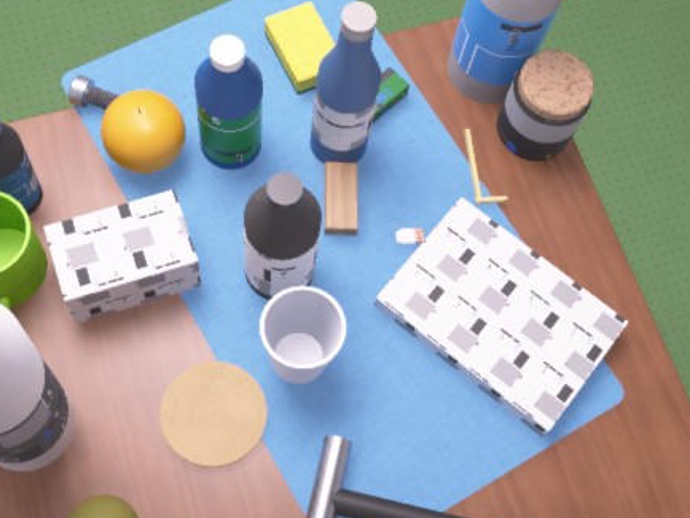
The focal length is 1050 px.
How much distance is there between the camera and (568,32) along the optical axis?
227.5 centimetres

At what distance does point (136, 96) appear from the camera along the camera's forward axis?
1.022 m

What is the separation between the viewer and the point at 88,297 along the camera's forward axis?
3.139ft

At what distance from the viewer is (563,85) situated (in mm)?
1032

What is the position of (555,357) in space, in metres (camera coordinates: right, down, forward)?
(0.203, 0.095, 1.010)

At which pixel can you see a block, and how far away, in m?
[340, 200], 1.059 m

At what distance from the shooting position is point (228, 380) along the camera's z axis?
99.7 centimetres

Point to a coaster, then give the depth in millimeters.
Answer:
(212, 413), 985 millimeters

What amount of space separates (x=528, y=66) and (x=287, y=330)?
13.90 inches

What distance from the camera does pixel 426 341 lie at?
101.9 cm

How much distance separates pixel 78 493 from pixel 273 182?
1.119ft

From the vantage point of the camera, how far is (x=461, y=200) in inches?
41.85

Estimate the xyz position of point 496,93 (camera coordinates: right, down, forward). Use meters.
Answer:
(0.162, -0.177, 1.117)

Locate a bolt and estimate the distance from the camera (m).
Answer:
(90, 93), 1.075 m

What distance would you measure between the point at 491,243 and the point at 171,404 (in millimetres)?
351

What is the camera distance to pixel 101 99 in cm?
107.4

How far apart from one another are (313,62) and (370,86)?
0.159 metres
